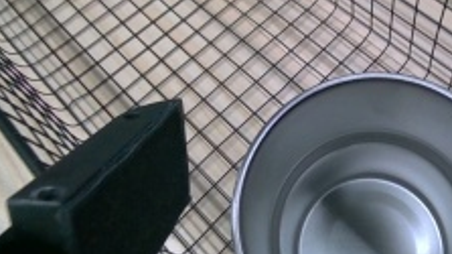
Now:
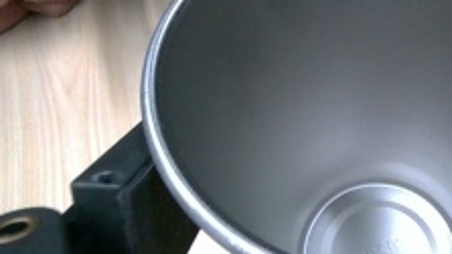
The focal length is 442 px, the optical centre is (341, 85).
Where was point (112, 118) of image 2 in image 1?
out of view
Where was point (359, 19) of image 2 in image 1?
out of view
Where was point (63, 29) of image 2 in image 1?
out of view
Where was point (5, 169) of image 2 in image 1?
out of view
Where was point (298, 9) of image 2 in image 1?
out of view
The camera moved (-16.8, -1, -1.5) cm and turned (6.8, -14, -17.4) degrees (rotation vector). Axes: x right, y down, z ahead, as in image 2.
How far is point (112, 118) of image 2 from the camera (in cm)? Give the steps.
In image 1: out of view, so can't triangulate
Estimated depth ≈ 28.7 cm
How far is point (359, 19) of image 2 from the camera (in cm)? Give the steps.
In image 1: out of view, so can't triangulate
Estimated depth ≈ 10.8 cm
